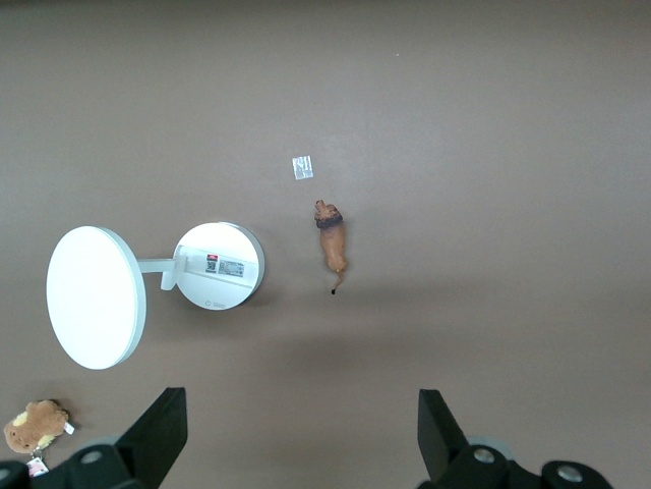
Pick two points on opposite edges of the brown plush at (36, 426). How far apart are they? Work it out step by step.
Actual size ≈ 6.2 cm
Edges: (24, 410), (50, 445)
Size in pixels = sqrt((50 - 24)^2 + (445 - 410)^2) = 44 px
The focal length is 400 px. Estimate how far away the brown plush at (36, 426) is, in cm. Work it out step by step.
Depth = focal length * actual size / size in pixels = 400 * 6.2 / 44 = 56.4 cm
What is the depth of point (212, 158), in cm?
54.6
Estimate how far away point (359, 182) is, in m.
0.539
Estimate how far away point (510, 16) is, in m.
0.508
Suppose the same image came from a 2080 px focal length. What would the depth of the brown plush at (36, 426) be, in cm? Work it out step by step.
Depth = focal length * actual size / size in pixels = 2080 * 6.2 / 44 = 293.1 cm
